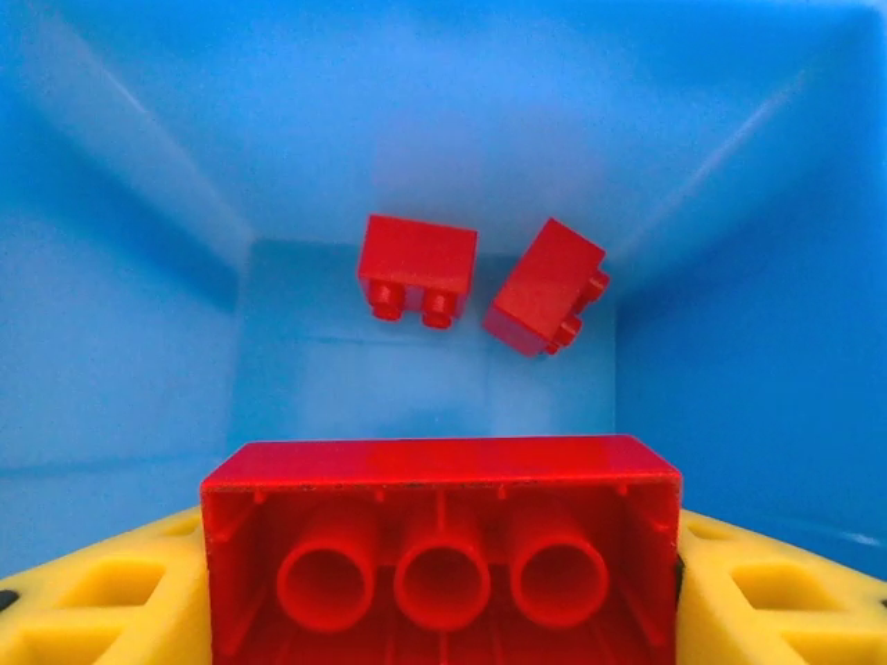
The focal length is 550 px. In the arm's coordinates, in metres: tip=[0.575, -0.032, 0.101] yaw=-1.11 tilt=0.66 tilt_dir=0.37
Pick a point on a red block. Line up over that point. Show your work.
Red block: at (438, 550)
Going straight down, the gripper lands at: (443, 535)
Gap right in the image ≈ -0.002 m
Gap up in the image ≈ 0.002 m
Image right, in the arm's axes = (cos(yaw), sin(yaw)) = (cos(-1.11), sin(-1.11)) = (0.445, -0.896)
Image up, in the arm's axes = (-sin(yaw), cos(yaw)) = (0.896, 0.445)
Move = gap right × image right + gap up × image up = -0.002 × (0.445, -0.896) + 0.002 × (0.896, 0.445) = (0.001, 0.003) m
Target = tip + move = (0.575, -0.032) + (0.001, 0.003) = (0.576, -0.029) m
Distance to move = √(0.001² + 0.003²) = 0.003 m
Lined up to begin with (within 0.02 m)? 0.003 < 0.02, so yes
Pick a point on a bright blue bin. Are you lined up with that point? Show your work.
Bright blue bin: at (201, 153)
Going straight down, the gripper lands at: (443, 535)
Gap right in the image ≈ -0.054 m
Gap up in the image ≈ 0.082 m
Image right, in the arm's axes = (cos(yaw), sin(yaw)) = (cos(-1.11), sin(-1.11)) = (0.445, -0.896)
Image up, in the arm's axes = (-sin(yaw), cos(yaw)) = (0.896, 0.445)
Move = gap right × image right + gap up × image up = -0.054 × (0.445, -0.896) + 0.082 × (0.896, 0.445) = (0.049, 0.085) m
Target = tip + move = (0.575, -0.032) + (0.049, 0.085) = (0.624, 0.053) m
Distance to move = √(0.049² + 0.085²) = 0.098 m
Lined up (within 0.02 m)? 0.098 ≥ 0.02, so no
